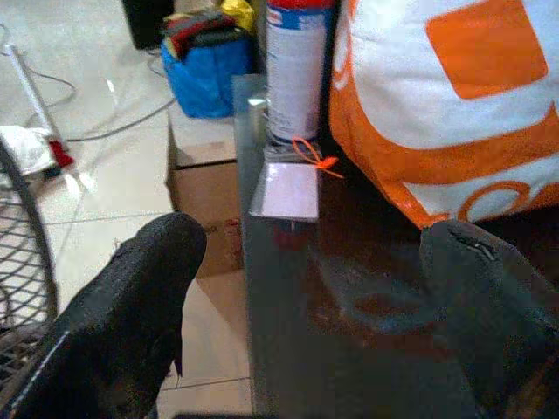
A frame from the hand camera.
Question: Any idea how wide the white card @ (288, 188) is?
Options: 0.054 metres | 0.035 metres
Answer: 0.054 metres

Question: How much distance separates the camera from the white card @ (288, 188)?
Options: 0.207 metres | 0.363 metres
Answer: 0.363 metres

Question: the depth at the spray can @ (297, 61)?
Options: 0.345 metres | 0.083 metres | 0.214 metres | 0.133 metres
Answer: 0.345 metres

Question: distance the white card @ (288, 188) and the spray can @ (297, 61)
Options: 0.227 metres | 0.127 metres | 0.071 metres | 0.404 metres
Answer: 0.127 metres

